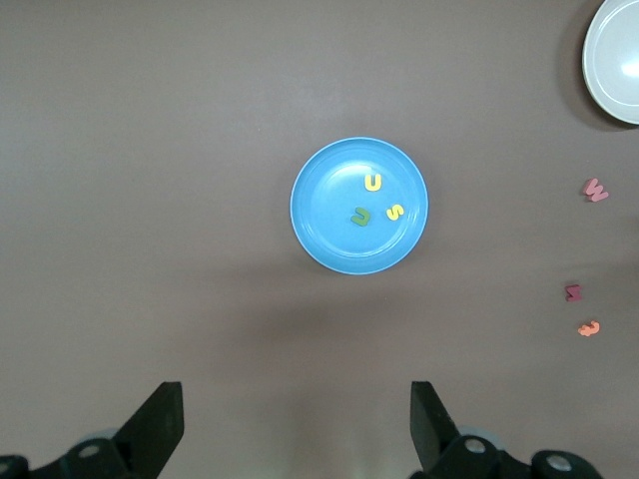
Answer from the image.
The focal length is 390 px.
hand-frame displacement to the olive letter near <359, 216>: 2.5 in right; 2.6 in up; 16.4 in forward.
